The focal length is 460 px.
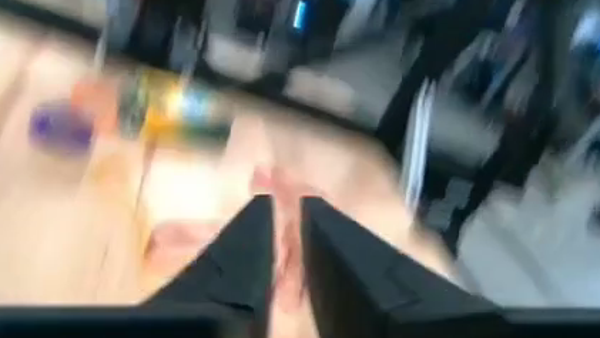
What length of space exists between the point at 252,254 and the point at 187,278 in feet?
0.041

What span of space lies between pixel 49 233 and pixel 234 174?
198mm

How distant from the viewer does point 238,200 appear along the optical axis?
0.429 meters

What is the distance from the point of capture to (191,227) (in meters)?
0.368

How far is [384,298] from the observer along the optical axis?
0.209ft

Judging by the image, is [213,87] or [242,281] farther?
[213,87]

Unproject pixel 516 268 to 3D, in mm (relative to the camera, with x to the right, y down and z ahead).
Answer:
(1091, 503, 2522)

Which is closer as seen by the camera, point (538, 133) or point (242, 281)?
point (242, 281)

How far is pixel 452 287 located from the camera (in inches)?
2.67

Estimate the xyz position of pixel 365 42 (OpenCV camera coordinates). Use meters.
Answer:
(0.083, -0.164, 0.599)

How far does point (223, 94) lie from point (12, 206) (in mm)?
339

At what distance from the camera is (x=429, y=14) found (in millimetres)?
594

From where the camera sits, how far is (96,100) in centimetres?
44.8

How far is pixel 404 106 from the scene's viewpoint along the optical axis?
65.7 centimetres

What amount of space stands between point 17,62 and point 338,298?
48.4cm

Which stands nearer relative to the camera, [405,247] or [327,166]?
[405,247]

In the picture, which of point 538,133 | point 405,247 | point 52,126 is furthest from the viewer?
point 538,133

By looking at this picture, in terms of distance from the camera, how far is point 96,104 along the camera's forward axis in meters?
0.441

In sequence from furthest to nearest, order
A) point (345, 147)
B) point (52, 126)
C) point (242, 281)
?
point (345, 147), point (52, 126), point (242, 281)

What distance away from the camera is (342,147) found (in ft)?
2.115

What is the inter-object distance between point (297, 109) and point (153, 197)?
30.8 cm

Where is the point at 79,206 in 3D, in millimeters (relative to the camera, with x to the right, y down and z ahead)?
(-164, 28, 327)

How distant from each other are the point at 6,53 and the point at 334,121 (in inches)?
16.63
